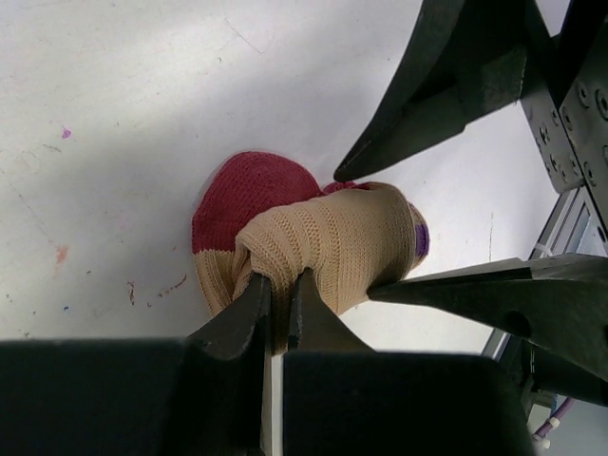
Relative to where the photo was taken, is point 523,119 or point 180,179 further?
point 523,119

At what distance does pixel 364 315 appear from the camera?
222 mm

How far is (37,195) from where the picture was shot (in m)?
0.122

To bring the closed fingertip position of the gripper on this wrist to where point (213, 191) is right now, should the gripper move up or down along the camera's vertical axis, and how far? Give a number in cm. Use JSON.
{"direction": "up", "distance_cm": 3.4}

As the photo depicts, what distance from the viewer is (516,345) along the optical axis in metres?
0.342

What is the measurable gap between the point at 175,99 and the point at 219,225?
0.055 m

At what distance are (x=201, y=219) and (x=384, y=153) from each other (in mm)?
79

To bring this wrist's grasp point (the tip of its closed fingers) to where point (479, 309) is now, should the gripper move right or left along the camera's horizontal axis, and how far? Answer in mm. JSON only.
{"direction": "right", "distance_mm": 58}

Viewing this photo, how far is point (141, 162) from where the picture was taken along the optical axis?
0.143 metres

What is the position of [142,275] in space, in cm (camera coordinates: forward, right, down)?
(14.2, -6.2, 1.7)

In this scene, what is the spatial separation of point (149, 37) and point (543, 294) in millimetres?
161

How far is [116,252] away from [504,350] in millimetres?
340

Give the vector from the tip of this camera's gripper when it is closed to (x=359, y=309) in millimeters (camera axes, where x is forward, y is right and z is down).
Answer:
(70, 39, 29)

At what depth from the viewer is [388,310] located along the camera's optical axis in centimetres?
23.6

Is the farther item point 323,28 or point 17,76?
point 323,28

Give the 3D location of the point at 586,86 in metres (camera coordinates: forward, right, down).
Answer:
(0.082, 0.063, -0.032)

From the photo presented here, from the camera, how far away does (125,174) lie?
140 millimetres

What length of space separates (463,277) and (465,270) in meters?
0.016

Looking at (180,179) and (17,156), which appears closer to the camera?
(17,156)

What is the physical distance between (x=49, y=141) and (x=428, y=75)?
0.404 ft

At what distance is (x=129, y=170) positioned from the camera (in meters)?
0.141

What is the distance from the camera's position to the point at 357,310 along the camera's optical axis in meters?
0.218

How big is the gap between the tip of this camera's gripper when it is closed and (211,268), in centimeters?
3.1

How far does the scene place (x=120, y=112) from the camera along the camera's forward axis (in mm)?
139

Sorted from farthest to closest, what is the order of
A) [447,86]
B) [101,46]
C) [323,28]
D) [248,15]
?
1. [323,28]
2. [248,15]
3. [101,46]
4. [447,86]

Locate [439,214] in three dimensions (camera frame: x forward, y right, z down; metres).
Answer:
(0.279, 0.103, -0.012)

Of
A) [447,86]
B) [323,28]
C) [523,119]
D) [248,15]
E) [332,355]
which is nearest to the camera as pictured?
[332,355]
